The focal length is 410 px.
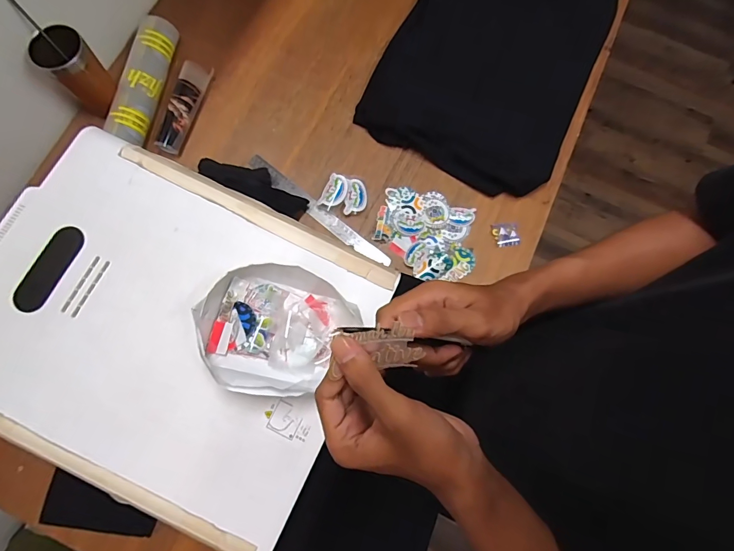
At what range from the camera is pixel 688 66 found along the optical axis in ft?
5.952

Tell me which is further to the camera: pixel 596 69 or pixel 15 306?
pixel 596 69

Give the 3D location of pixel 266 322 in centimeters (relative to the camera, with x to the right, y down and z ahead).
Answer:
(-12.7, 6.0, 51.4)

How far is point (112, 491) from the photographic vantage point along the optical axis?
1.584 feet

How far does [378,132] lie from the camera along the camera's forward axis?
0.753 m

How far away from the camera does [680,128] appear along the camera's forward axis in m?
1.774

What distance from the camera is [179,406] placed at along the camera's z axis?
19.62 inches

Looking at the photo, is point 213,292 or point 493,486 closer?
point 493,486

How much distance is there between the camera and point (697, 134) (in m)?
1.772

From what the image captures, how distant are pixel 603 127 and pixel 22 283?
2.008 meters

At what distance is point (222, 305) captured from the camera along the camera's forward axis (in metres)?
0.520

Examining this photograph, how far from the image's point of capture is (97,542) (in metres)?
0.608

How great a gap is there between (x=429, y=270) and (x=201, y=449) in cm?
44.1

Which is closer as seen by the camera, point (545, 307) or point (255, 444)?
point (545, 307)

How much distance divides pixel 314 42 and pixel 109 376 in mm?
713

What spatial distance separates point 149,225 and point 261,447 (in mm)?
327

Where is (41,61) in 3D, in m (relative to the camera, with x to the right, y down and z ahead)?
(-0.517, -0.341, 0.645)

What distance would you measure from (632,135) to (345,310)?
1802mm

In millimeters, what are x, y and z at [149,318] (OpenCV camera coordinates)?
(-279, 55, 521)

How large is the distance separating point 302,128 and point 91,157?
35.3 cm

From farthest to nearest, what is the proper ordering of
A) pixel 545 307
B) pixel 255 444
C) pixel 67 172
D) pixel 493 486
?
pixel 67 172
pixel 255 444
pixel 545 307
pixel 493 486

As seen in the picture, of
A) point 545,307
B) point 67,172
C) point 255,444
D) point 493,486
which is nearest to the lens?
point 493,486

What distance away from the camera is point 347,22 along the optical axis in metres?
0.841
